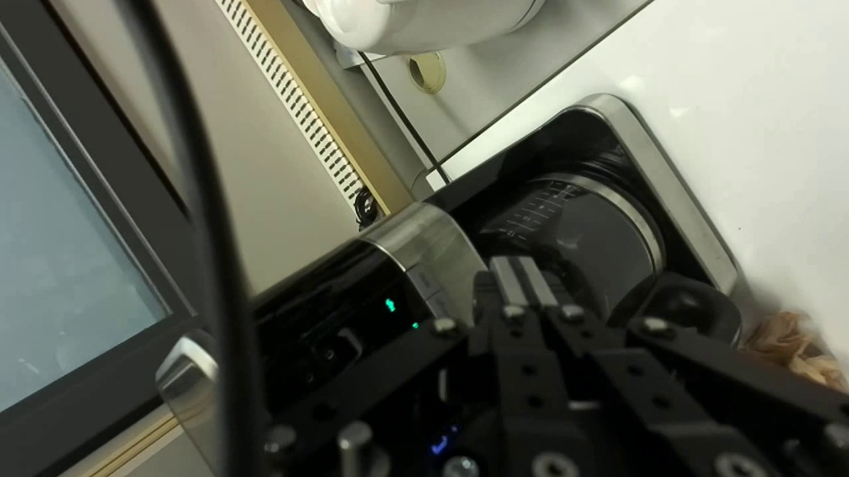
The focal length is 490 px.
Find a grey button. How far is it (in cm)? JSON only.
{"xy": [420, 275], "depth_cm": 23.2}
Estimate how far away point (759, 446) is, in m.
0.101
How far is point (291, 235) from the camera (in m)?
0.684
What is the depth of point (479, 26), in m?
0.523
